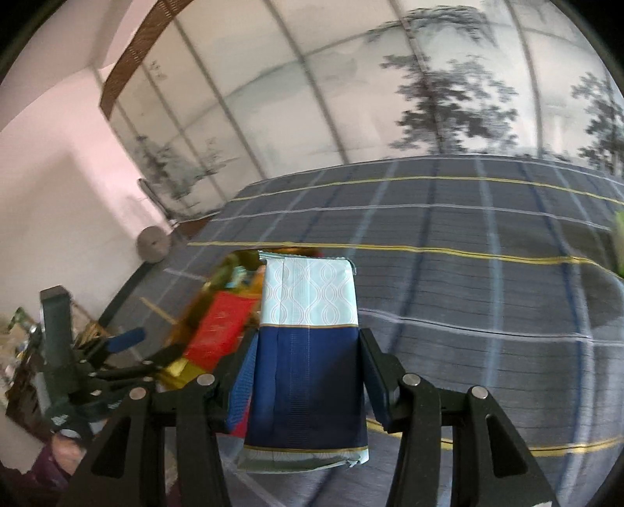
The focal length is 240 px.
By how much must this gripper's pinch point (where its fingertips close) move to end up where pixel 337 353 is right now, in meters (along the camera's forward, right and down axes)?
(-0.027, 0.012, 0.001)

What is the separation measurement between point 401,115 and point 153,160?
189.6 cm

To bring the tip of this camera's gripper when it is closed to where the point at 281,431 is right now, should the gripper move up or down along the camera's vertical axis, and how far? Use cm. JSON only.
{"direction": "down", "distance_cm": 2.9}

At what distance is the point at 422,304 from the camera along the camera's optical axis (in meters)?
0.236

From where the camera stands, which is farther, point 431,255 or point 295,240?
point 295,240

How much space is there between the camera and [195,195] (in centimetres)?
174.3

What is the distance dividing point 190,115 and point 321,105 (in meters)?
0.849

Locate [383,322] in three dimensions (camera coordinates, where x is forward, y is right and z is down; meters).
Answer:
(0.241, 0.080, 0.057)

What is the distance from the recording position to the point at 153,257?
2.551 metres

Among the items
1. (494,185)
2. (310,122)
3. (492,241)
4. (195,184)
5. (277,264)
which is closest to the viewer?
(277,264)

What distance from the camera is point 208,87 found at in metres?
0.947

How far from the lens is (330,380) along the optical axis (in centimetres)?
9.4

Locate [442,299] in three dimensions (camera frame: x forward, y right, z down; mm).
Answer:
(229, 145, 33)

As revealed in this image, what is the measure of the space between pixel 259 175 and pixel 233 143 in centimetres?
25.8

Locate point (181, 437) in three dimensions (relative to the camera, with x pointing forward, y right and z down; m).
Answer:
(0.046, -0.034, 0.045)

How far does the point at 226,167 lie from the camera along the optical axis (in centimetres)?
138.6

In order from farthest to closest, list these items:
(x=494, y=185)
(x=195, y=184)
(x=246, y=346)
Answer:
1. (x=195, y=184)
2. (x=494, y=185)
3. (x=246, y=346)

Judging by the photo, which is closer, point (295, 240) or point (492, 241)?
point (492, 241)

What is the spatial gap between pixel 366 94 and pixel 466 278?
91.6 centimetres

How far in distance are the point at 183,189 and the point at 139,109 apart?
82.9 cm

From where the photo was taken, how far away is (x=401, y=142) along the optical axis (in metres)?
0.870

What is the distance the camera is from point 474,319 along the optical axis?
195mm

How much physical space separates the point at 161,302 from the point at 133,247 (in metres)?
2.714

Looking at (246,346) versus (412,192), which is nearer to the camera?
(246,346)

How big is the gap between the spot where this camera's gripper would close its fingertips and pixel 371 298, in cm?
15.9

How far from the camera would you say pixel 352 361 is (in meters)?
0.100

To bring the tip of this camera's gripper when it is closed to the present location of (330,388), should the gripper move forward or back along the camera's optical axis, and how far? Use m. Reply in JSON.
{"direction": "back", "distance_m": 0.037}
